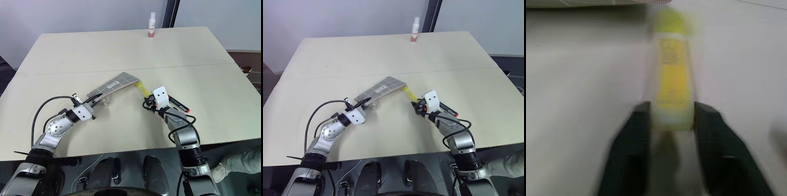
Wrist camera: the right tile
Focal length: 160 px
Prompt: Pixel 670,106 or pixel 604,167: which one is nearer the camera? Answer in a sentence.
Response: Pixel 604,167 is nearer the lens.

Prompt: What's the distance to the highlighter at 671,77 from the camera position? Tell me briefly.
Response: Somewhere near 103 mm.

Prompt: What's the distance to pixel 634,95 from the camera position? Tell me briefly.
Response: Depth: 115 mm.

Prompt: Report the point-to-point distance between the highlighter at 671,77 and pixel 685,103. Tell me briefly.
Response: Best guess: 21 mm.

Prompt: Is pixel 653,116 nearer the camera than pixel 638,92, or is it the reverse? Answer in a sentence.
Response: Pixel 653,116 is closer.

